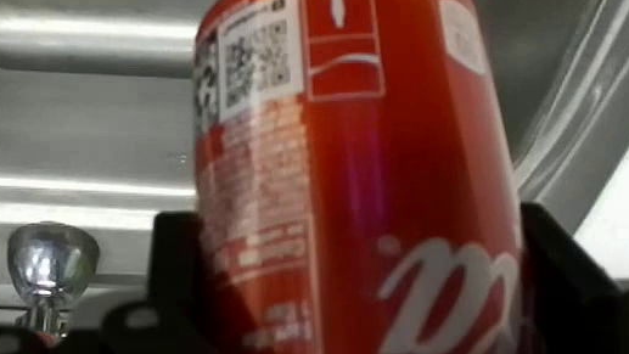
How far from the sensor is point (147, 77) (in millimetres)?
544

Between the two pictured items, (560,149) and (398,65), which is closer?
(398,65)

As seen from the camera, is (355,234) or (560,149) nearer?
(355,234)

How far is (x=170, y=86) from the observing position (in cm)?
54.3

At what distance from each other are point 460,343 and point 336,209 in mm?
25

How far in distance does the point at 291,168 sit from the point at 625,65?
322 millimetres

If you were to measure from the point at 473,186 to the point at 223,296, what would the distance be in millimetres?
42

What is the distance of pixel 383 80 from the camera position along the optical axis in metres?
0.143

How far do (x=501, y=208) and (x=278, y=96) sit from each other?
0.127ft

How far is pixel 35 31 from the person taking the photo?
538 millimetres

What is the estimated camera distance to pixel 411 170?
0.449 ft

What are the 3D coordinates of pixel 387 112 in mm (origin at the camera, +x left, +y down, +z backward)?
(-11, -10, -140)

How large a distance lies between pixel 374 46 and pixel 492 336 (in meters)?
0.048

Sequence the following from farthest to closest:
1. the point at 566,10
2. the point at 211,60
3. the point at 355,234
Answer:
the point at 566,10
the point at 211,60
the point at 355,234

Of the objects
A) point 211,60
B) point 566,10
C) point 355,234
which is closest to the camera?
point 355,234

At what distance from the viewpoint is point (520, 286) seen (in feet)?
0.460

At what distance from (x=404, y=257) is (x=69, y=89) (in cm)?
43.2

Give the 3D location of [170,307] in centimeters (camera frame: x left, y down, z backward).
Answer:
(2.0, 1.8, -12.5)

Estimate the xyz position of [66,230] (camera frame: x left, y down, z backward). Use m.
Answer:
(0.141, 0.030, -0.493)

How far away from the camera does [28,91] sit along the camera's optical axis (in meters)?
0.519

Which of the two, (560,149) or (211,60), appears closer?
(211,60)

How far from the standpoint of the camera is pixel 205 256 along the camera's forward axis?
143 millimetres

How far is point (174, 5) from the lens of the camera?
0.549 m
